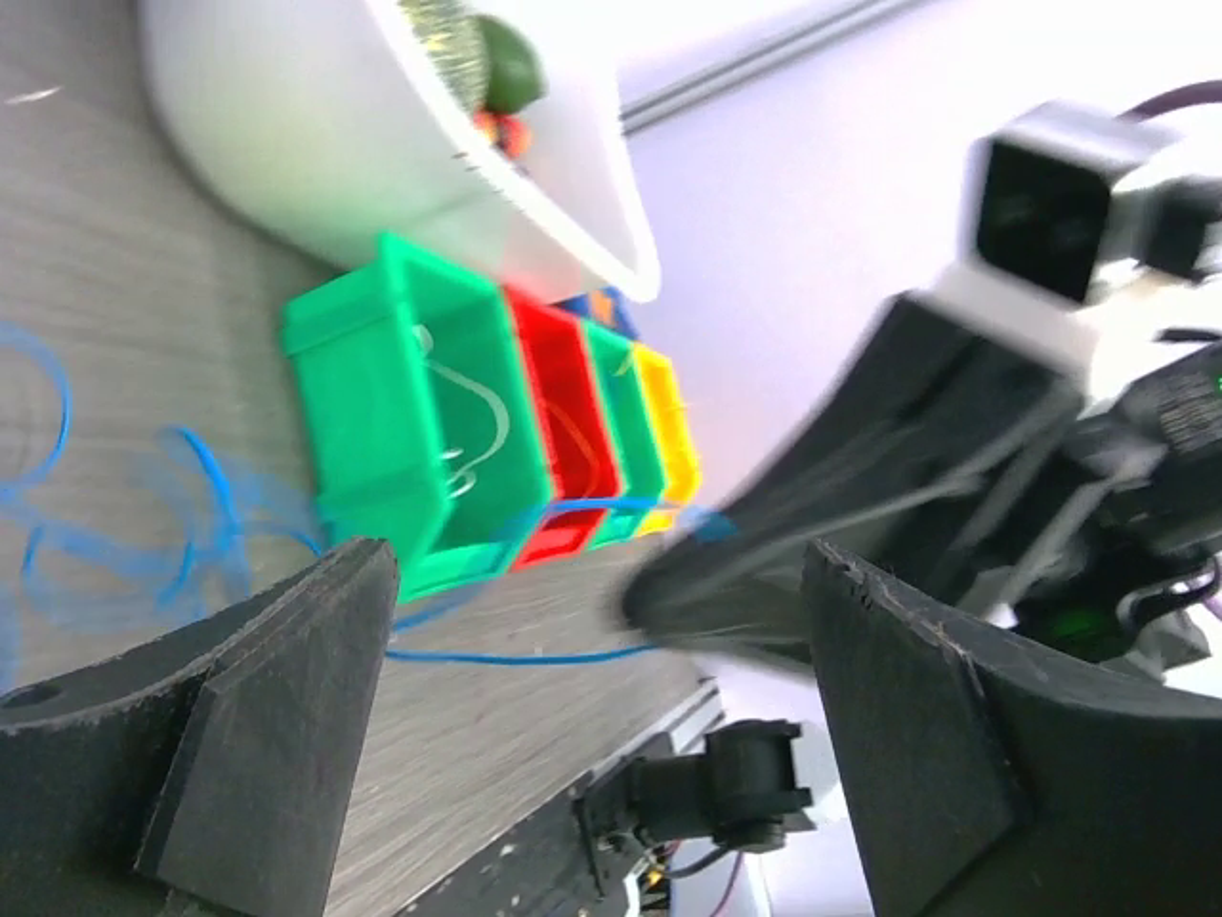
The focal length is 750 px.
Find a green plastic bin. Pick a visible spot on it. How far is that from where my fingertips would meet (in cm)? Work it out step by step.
Where the fingertips would meet: pixel (596, 554), depth ≈ 14.9 cm
Green plastic bin: pixel (401, 415), depth ≈ 35.6 cm
Forward = object depth - fingertip depth = 35.6 - 14.9 = 20.7 cm
Right of the fingertips ≈ -9.7 cm
Down from the fingertips ≈ -4.1 cm
Distance = √(forward² + right² + down²) = √(20.7² + (-9.7)² + (-4.1)²) = 23.2 cm
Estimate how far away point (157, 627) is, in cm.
28.6
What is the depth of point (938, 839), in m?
0.089
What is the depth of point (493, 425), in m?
0.456
